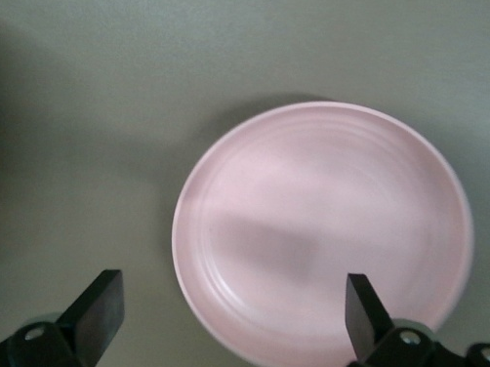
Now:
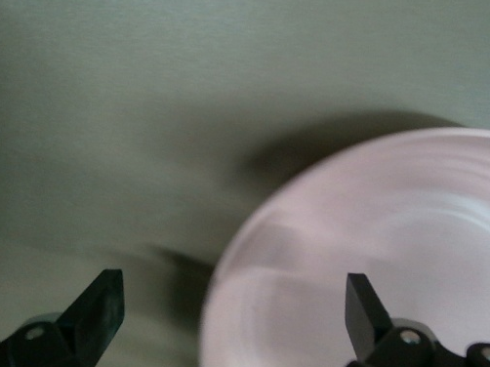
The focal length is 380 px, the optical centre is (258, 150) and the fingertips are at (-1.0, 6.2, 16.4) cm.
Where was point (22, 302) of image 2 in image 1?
[63, 248]
